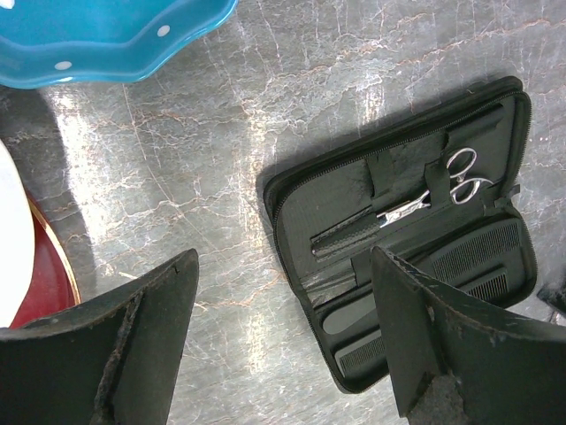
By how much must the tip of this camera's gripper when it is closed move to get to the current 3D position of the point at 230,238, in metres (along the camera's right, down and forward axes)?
(-0.039, -0.001, 0.093)

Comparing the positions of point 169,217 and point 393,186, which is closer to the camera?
point 169,217

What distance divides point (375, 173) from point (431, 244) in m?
0.10

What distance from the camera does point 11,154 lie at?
0.18 meters

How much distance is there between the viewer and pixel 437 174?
26.5cm

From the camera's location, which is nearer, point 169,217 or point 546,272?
point 169,217

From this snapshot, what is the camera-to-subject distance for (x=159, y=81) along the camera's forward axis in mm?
187

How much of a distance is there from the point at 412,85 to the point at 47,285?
0.27 meters

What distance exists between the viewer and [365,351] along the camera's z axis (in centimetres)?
29.5

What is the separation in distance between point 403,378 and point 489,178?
247mm

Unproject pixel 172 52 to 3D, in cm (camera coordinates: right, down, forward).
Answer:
(-5.4, -7.5, 16.0)

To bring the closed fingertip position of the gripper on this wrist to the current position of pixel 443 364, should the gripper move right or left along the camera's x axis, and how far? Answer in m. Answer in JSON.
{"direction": "right", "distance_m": 0.038}

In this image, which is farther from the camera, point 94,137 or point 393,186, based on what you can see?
point 393,186

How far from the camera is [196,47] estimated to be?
0.612 feet

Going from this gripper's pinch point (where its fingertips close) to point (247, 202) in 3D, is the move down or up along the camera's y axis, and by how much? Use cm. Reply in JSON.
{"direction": "up", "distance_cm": 2.6}

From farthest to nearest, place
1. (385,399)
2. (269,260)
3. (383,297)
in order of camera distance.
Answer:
1. (385,399)
2. (269,260)
3. (383,297)

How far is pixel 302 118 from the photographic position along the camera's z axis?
224 mm

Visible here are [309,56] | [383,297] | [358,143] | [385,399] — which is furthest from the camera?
[385,399]

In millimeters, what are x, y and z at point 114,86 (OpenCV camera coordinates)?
(-91, -67, 181)

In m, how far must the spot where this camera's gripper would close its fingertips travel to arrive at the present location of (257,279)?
0.12

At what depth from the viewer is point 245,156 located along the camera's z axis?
0.22 m

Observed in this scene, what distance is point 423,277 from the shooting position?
0.353ft

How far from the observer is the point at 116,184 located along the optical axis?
20.1 cm

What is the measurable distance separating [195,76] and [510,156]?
0.26 metres

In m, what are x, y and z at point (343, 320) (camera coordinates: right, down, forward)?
(0.046, 0.088, 0.288)

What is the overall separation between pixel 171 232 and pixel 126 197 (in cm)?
3.5

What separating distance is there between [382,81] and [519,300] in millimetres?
250
